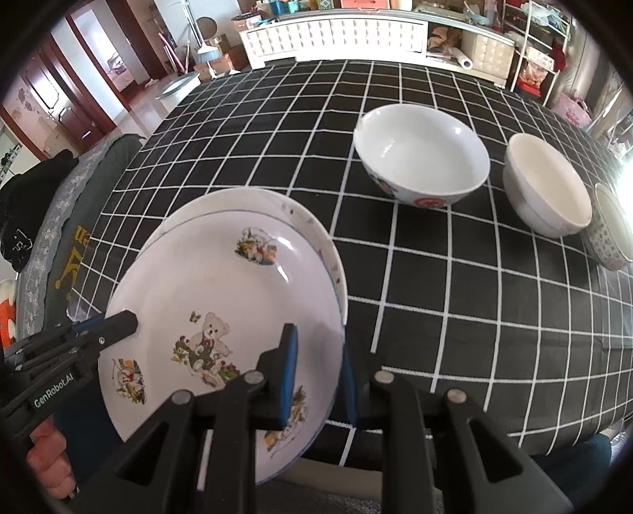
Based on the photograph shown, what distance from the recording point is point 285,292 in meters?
0.143

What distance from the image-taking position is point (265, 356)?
0.301 feet

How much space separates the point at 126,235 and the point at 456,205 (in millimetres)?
391

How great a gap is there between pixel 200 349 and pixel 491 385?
0.216 meters

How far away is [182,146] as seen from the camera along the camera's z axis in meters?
0.297

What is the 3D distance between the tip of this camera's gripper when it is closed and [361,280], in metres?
0.067

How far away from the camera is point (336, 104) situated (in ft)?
0.895

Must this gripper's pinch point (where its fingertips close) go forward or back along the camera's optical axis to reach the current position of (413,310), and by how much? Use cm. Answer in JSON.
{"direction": "forward", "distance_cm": 3.7}

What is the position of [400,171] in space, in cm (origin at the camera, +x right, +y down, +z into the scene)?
(7.4, -8.6, 19.4)

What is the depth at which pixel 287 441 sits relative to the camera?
0.094 metres

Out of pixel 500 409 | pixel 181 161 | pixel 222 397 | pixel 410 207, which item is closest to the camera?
pixel 222 397

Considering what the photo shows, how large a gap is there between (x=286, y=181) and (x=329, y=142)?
0.228 feet

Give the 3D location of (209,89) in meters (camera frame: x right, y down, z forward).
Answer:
(-0.232, -0.384, 0.377)

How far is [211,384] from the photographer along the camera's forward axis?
0.132 m

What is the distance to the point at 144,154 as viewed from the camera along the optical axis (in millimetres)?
322

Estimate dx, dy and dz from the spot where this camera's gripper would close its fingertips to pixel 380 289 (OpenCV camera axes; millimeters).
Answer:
(47, -21, 47)

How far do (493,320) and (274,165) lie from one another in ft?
0.844

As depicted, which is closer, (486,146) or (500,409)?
(500,409)

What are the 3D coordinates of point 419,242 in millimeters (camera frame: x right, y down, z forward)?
(84, -21, 185)

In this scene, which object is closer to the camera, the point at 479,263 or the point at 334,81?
the point at 479,263

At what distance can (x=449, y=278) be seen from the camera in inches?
6.70

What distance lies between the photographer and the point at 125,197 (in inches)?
11.18

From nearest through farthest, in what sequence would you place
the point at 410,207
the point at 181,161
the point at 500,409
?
the point at 500,409
the point at 410,207
the point at 181,161

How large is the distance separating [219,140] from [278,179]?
13.6cm

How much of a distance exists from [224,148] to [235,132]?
0.107ft

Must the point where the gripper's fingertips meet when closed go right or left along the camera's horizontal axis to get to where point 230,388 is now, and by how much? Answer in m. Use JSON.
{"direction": "left", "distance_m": 0.029}
